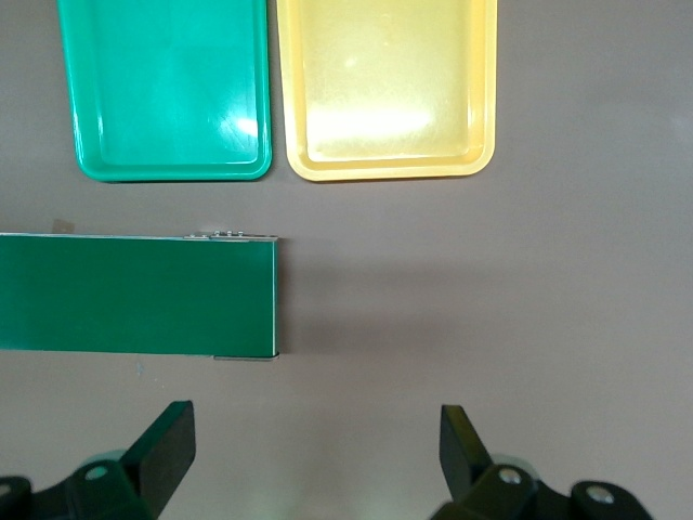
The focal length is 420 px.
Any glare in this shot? Yes, bright reflections on the trays
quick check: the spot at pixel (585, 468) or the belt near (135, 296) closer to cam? the belt near (135, 296)
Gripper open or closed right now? It's open, with the two black fingers well apart.
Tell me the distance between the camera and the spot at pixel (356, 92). 54.5cm
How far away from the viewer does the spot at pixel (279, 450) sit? 63.2cm
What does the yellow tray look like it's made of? It looks like shiny moulded plastic.
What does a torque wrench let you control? How tightly a fastener is turned
